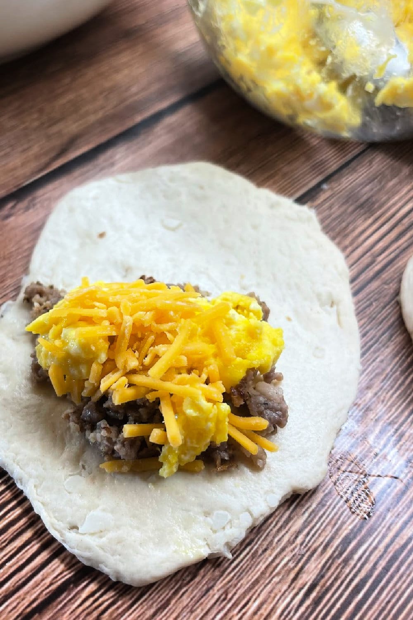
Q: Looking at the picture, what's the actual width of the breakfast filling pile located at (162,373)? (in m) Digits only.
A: 0.090
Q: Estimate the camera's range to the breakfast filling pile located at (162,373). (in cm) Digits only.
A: 23.7
